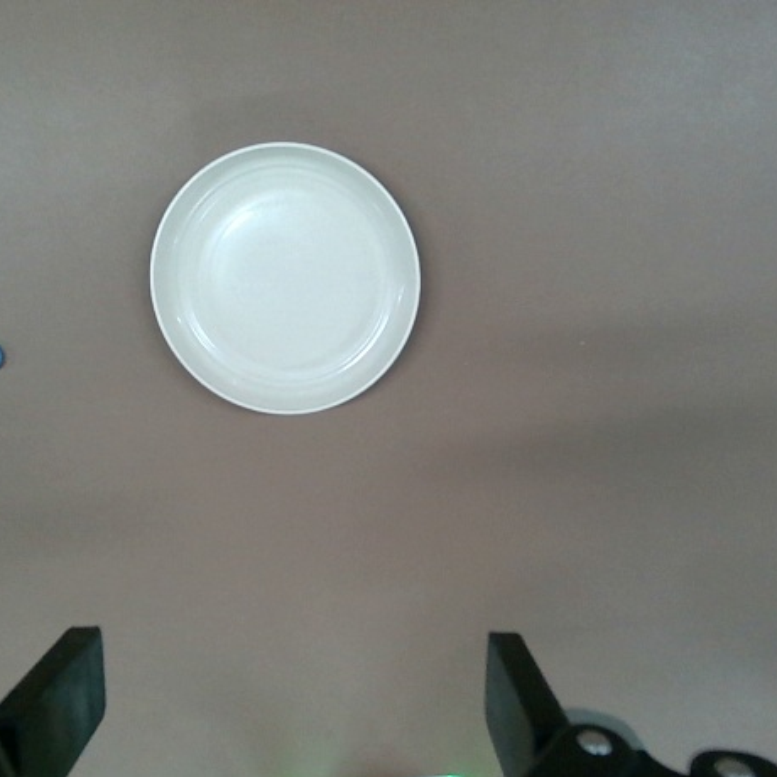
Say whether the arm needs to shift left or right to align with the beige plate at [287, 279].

left

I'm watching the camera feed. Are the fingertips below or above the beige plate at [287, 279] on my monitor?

below

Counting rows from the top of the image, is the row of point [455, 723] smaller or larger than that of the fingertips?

larger

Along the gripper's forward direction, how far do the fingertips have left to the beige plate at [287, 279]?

351 mm

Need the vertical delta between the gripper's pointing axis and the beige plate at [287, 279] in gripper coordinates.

up 118 mm

